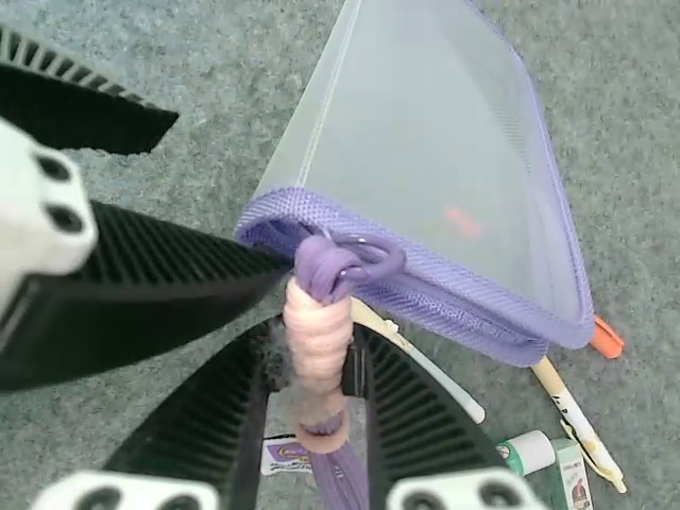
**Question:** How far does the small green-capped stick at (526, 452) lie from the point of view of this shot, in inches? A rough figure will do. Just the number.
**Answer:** 11

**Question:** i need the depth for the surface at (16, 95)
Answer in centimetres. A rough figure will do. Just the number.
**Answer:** 10

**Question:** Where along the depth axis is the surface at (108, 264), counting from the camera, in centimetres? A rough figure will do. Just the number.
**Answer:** 8

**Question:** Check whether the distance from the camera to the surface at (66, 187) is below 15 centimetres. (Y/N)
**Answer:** Y

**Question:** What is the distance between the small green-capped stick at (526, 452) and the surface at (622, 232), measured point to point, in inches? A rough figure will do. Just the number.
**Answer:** 6

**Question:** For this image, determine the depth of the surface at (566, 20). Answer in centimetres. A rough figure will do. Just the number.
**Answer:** 31

